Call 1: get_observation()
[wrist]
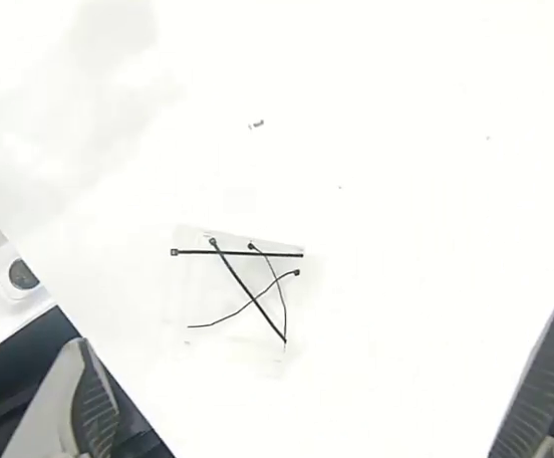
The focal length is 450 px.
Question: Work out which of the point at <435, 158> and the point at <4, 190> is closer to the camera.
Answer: The point at <435, 158> is closer to the camera.

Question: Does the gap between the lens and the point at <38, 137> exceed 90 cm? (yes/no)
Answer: No.

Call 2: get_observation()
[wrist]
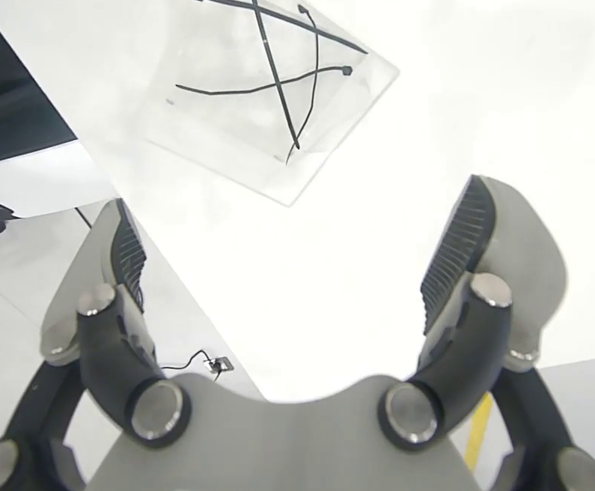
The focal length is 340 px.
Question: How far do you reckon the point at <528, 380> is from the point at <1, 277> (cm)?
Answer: Approximately 161.1 cm.

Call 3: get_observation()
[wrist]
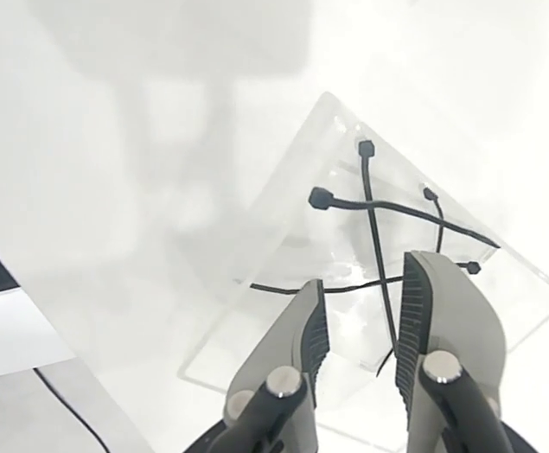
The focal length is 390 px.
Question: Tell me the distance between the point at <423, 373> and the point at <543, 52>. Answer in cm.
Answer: Approximately 11.4 cm.

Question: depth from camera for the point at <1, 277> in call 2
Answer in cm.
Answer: The camera is 123.3 cm from the point at <1, 277> in call 2.

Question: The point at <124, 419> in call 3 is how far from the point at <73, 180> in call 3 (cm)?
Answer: They're about 117.5 cm apart.

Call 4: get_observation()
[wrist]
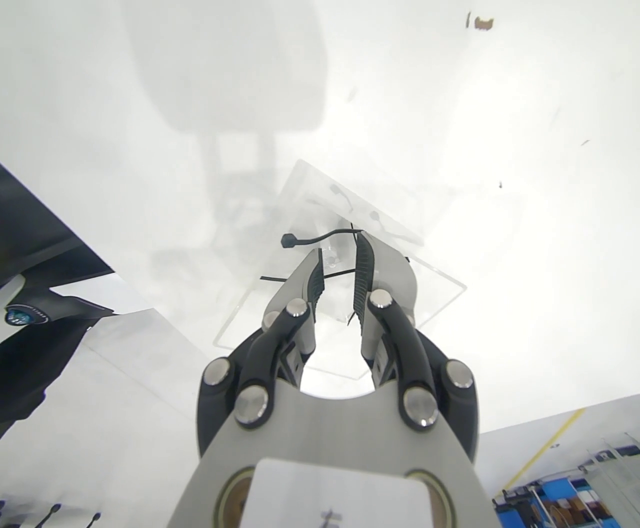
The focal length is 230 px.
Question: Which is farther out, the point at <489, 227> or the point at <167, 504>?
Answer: That's the point at <167, 504>.

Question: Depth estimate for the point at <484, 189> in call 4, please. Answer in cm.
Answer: 13.0 cm.

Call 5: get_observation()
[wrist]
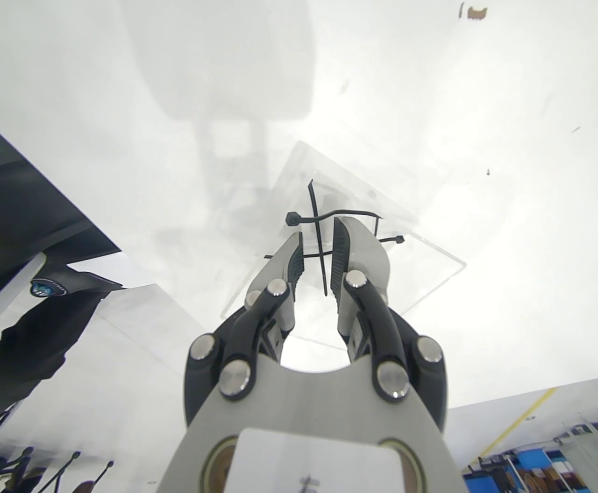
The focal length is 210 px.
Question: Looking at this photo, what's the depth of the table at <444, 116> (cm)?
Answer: I'd estimate 10.5 cm.

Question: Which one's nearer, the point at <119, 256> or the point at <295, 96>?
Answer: the point at <295, 96>

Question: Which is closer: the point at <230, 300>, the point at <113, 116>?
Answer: The point at <113, 116> is closest.

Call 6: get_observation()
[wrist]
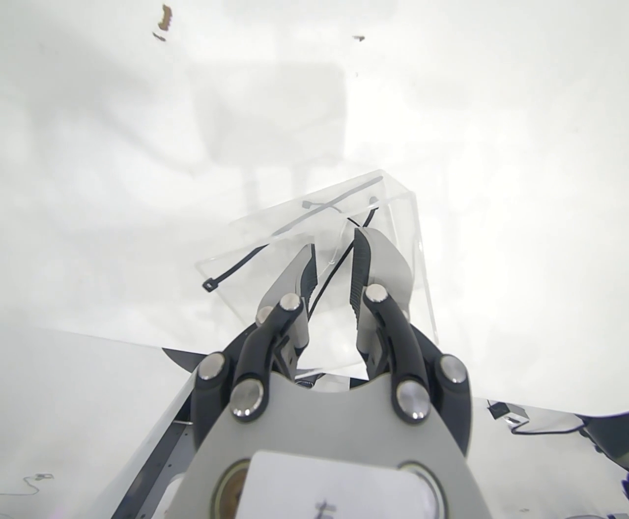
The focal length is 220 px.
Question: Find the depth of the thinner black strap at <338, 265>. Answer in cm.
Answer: The camera is 14.6 cm from the thinner black strap at <338, 265>.

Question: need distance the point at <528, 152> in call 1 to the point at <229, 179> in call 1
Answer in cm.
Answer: The distance is about 21.9 cm.

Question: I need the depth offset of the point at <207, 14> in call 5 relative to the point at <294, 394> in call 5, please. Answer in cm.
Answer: Roughly 2.4 cm.

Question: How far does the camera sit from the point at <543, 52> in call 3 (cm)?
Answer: It's 11.9 cm away.

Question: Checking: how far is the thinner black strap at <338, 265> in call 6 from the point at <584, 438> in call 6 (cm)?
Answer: Around 307.4 cm, point to point.

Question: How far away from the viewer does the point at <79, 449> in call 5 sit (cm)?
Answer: Around 204.5 cm.

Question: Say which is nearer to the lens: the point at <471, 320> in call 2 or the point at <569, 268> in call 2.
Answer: The point at <471, 320> in call 2 is the nearer one.

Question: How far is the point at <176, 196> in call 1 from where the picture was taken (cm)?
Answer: 35.9 cm, roughly.

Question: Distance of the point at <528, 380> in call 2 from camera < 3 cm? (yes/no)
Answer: No.

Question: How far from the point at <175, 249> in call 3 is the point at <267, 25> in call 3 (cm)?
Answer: They're about 8.2 cm apart.

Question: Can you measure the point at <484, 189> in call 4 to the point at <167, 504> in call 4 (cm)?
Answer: They're about 384.3 cm apart.

